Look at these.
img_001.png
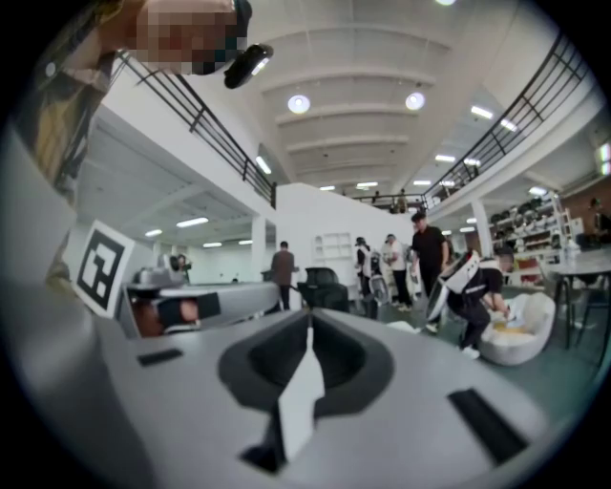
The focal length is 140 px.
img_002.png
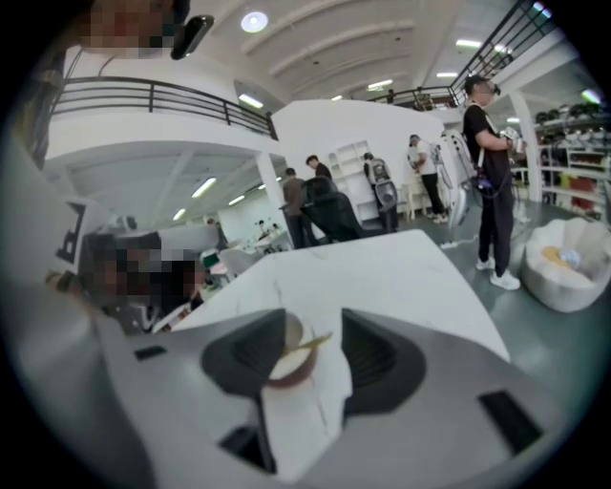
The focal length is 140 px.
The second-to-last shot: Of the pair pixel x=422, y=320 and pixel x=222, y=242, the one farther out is pixel x=222, y=242.
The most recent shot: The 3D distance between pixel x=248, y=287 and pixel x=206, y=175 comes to 4.08 meters.
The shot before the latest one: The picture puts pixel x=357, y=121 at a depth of 4.23 meters.
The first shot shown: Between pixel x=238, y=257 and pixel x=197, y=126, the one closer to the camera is pixel x=197, y=126.
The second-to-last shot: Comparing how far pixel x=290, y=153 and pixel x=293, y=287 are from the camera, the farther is pixel x=290, y=153.
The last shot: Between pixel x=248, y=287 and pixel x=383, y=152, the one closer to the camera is pixel x=248, y=287.
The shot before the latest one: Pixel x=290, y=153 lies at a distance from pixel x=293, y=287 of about 5.79 meters.
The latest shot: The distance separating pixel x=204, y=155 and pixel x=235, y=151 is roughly 0.73 meters.
